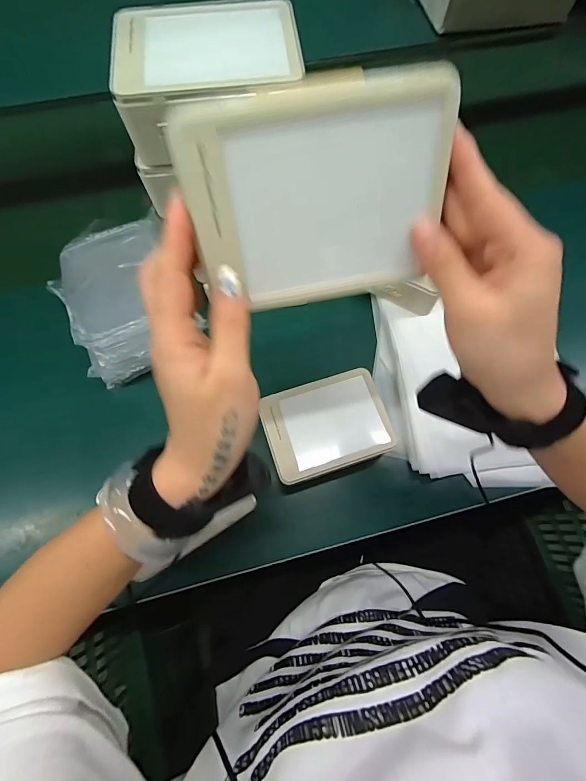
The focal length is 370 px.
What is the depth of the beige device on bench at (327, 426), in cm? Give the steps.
Opposite edges: (268, 447), (385, 409)
True size ≈ 14.2 cm
Size in the image = √((385 - 268)² + (447 - 409)²) = 123 px
Depth = focal length · true size / size in the image = 370 · 14.2 / 123 = 42.7 cm
